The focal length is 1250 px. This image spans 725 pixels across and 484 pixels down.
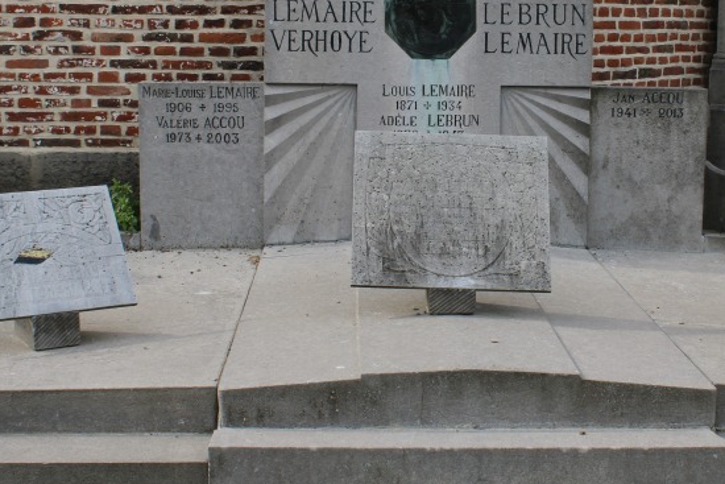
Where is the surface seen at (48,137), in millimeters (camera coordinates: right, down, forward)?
(-1945, -650, 7889)

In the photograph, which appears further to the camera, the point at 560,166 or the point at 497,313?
the point at 560,166

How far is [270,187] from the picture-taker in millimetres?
7087

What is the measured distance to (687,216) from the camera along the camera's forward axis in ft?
23.4

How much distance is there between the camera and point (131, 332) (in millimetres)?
5399

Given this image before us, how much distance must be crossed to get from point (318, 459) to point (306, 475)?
0.07 m

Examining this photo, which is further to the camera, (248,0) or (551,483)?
(248,0)

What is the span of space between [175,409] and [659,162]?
3529mm

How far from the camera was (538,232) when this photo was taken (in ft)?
17.0

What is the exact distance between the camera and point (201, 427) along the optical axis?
4704 millimetres

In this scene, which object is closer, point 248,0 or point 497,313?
point 497,313

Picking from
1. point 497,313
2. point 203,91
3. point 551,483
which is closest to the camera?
point 551,483

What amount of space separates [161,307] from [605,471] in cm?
234

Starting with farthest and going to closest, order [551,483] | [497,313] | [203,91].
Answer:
[203,91] → [497,313] → [551,483]

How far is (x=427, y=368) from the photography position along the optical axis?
457 cm

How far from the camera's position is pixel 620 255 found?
7.02 meters

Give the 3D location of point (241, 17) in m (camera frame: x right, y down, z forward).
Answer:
(-0.75, -1.39, 7.75)

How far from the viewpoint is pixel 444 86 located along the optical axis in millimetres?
7064

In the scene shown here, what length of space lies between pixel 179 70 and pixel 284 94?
1058mm

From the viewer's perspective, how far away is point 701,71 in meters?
8.83

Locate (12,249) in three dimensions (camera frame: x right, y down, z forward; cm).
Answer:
(-140, 3, 514)

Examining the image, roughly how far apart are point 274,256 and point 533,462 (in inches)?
107

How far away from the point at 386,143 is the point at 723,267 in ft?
8.15
